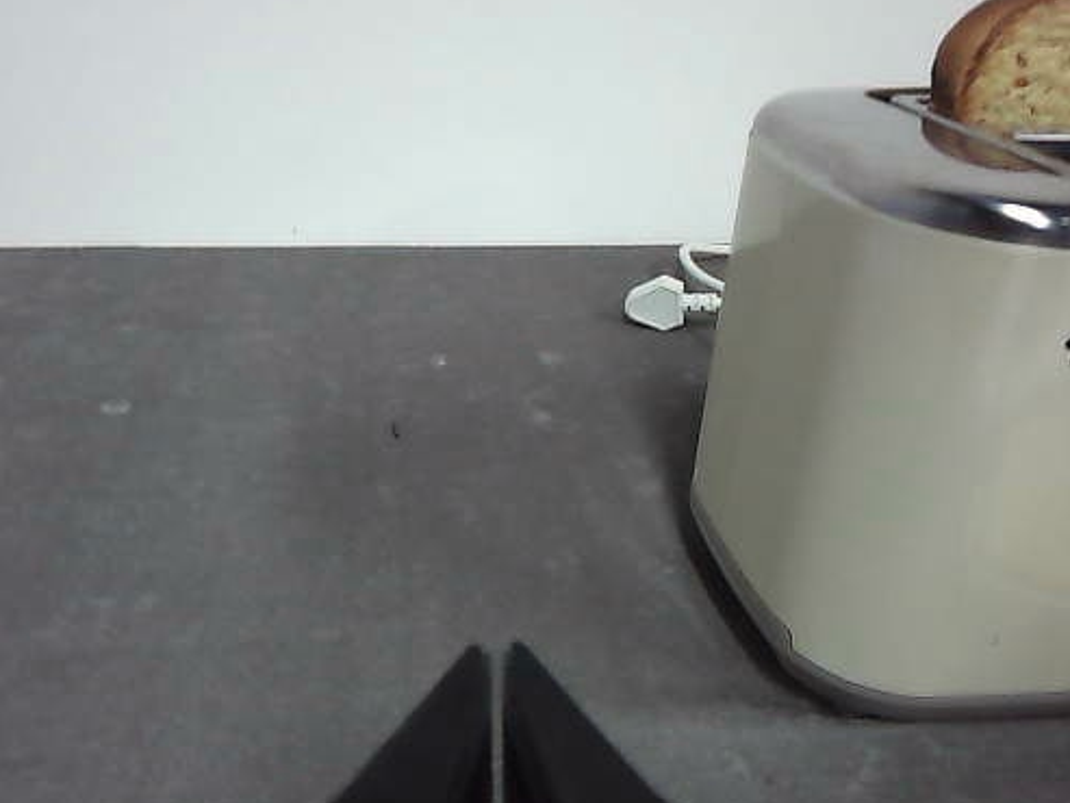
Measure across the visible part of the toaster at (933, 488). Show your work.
Physical span ≈ 18.6 cm
Opposite edges: (933, 122), (933, 710)
Span in the image = 710 − 122 = 588 px
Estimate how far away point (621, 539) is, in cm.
42.9
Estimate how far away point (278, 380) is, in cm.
55.1
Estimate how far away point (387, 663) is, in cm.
35.7
